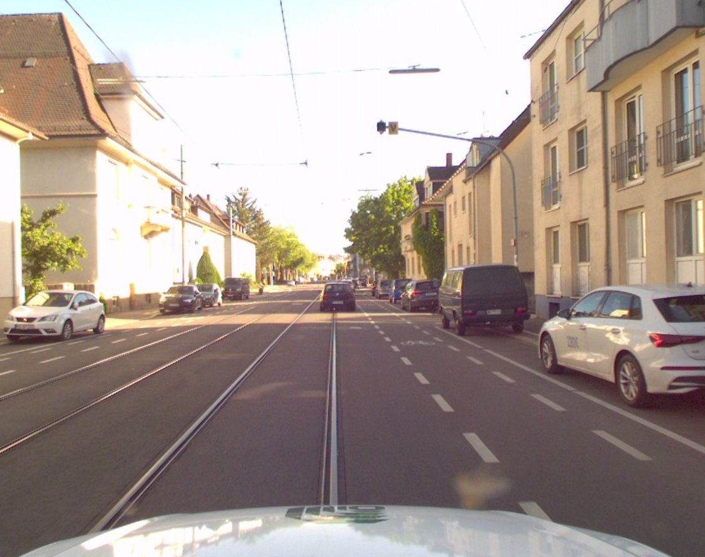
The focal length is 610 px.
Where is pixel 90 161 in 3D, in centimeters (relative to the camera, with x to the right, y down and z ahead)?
(-1269, -556, 2875)

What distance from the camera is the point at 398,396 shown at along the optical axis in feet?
26.6

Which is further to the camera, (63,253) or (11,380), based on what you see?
(63,253)

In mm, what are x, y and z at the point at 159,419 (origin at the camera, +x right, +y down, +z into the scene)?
(-2211, 1576, 6821)

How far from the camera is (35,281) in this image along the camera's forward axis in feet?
81.0

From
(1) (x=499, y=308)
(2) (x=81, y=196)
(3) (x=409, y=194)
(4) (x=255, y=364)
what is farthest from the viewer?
(3) (x=409, y=194)

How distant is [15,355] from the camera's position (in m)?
13.5

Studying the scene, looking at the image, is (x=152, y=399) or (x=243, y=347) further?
(x=243, y=347)

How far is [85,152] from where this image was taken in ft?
94.1

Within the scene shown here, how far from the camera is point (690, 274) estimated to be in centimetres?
1269

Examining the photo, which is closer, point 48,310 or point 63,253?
point 48,310

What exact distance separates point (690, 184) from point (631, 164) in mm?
2502

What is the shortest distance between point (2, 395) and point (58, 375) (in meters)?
1.89

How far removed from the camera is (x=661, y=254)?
1328 centimetres

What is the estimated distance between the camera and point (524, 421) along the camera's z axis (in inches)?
263

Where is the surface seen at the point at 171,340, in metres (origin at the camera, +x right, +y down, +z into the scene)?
(-4.85, 1.63, 15.98)

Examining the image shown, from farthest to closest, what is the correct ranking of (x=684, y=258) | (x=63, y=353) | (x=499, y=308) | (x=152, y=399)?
(x=499, y=308) → (x=63, y=353) → (x=684, y=258) → (x=152, y=399)

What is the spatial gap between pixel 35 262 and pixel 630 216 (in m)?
21.6

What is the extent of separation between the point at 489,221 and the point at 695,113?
17784 millimetres

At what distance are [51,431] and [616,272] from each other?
13.5m

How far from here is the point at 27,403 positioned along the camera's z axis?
7.75 m

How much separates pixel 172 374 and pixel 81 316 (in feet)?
30.2

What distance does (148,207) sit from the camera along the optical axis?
34.1m
